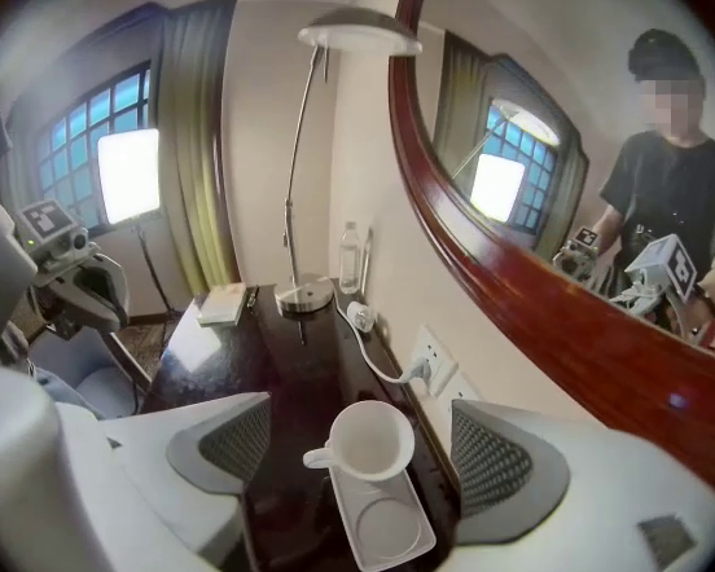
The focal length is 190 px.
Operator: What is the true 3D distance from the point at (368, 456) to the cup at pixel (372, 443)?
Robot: 15 mm
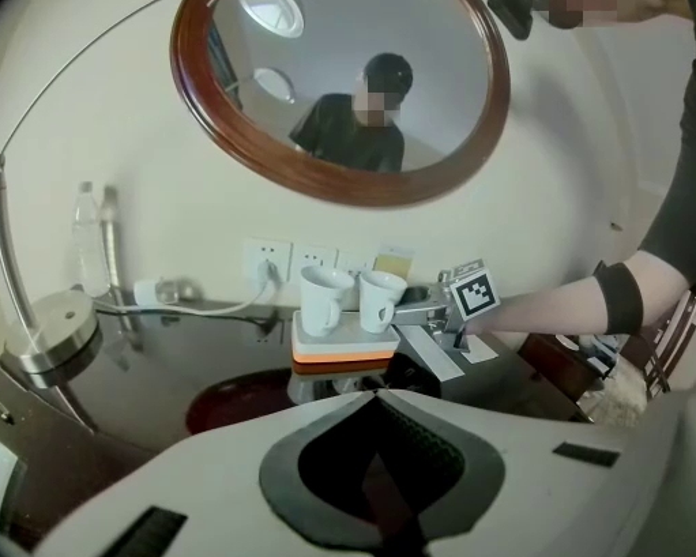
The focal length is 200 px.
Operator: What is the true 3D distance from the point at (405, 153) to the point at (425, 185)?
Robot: 83 mm
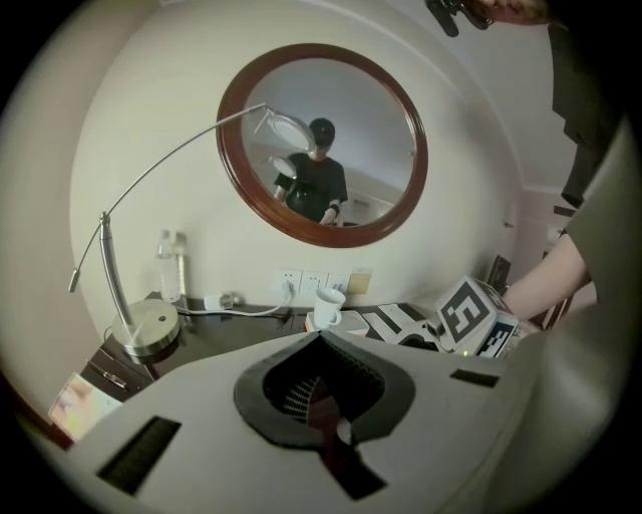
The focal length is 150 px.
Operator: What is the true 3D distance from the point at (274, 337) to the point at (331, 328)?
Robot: 160 mm
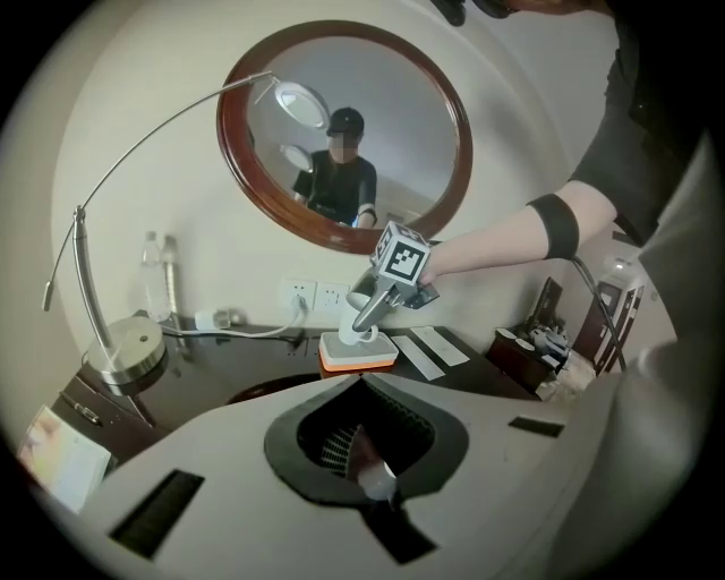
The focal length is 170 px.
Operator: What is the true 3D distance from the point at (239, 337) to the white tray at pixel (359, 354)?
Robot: 297 mm
